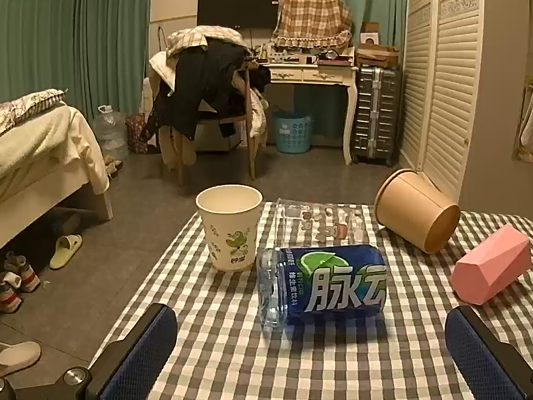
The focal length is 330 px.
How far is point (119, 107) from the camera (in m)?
2.765
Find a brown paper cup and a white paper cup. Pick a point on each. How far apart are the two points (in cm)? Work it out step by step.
Brown paper cup: at (412, 208), depth ≈ 38.4 cm
White paper cup: at (229, 242), depth ≈ 33.4 cm
Difference in the image plane ≈ 21.1 cm
Depth difference = 38.4 - 33.4 = 5.0 cm
Straight-line distance = √(difference in the image plane² + depth difference²) = √(21.1² + 5.0²) = 21.7 cm
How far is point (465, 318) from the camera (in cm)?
9.4
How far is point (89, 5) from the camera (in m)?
2.274
